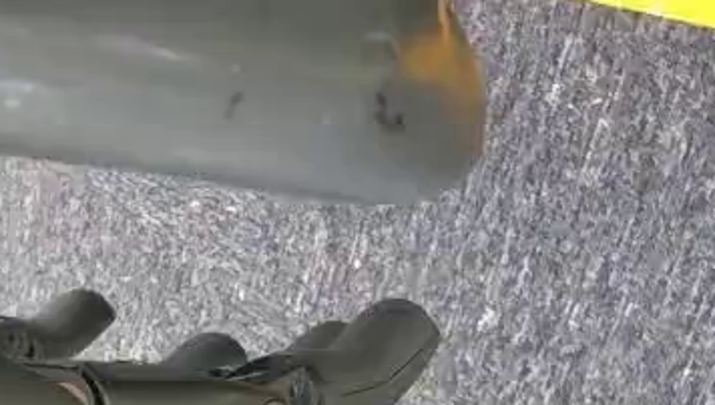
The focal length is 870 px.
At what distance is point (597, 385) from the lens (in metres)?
0.588

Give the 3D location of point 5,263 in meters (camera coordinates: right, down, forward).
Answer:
(-0.396, 0.070, 0.929)

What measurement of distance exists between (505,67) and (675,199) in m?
0.135

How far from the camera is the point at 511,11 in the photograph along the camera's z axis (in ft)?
1.957

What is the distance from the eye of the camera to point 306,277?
705 millimetres

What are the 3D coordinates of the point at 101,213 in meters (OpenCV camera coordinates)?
(-0.254, 0.011, 0.834)

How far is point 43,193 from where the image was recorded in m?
0.882

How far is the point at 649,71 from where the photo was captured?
0.555 m

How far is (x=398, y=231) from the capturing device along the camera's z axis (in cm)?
65.7

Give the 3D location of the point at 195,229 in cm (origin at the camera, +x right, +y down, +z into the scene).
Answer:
(-14.5, 2.4, 76.6)

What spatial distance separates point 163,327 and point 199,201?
0.435 ft

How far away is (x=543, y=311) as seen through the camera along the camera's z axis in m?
0.603

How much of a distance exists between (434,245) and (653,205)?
0.490 feet

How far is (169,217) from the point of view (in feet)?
2.571

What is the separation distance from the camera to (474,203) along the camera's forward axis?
24.52 inches

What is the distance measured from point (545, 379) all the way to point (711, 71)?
219mm

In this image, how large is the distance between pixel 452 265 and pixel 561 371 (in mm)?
100

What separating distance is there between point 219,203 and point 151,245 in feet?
0.324
